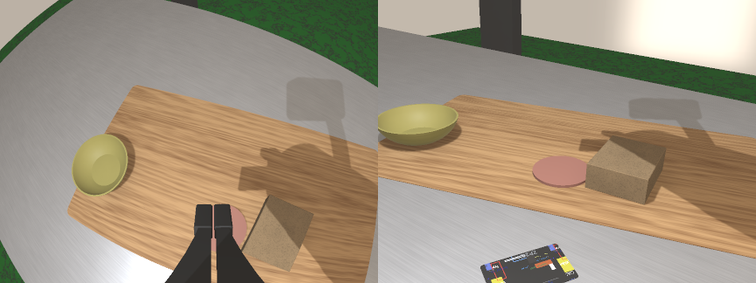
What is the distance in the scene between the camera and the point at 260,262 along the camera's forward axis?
32.2 cm

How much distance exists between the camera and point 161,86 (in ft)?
1.700

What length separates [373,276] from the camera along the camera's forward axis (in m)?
0.258

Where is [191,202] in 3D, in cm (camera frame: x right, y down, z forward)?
(0.3, 11.0, 38.6)

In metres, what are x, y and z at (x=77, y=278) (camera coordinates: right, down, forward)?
(-0.227, 0.269, 0.343)

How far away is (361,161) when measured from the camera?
364 mm

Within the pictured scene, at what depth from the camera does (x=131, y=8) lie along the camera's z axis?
728mm

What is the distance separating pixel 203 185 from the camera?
0.397 metres

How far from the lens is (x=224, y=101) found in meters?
0.473

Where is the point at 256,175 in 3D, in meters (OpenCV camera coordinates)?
(0.122, 0.063, 0.391)

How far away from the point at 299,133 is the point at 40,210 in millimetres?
599

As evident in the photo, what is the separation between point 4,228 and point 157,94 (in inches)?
21.19

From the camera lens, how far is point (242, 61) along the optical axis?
1.715ft

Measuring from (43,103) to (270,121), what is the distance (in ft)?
2.061

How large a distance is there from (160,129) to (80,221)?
25.5cm

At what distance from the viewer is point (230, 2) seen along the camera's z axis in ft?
7.107

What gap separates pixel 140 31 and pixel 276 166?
573 mm
